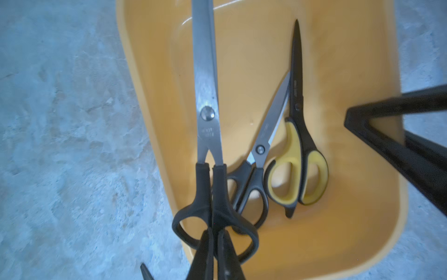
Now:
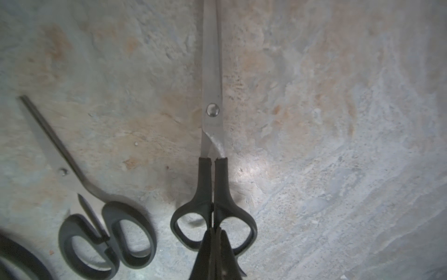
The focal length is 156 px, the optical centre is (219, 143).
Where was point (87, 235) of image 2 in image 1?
out of view
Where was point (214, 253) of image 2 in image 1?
on the gripper
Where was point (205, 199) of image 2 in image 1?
moved
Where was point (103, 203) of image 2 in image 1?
out of view
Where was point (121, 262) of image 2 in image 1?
out of view
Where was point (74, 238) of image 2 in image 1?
out of view
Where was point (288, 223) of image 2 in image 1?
out of view
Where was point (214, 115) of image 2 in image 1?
moved
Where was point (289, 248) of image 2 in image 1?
out of view
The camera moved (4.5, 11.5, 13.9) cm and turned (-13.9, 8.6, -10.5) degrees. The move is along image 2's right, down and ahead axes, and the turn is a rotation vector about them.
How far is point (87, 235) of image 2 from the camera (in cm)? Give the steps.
Same point in image 1: out of view, so can't triangulate
Depth by eye ≈ 9.6 cm
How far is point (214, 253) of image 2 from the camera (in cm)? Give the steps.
Same point in image 1: it moves with the camera, so can't triangulate
Depth by eye ≈ 7.1 cm
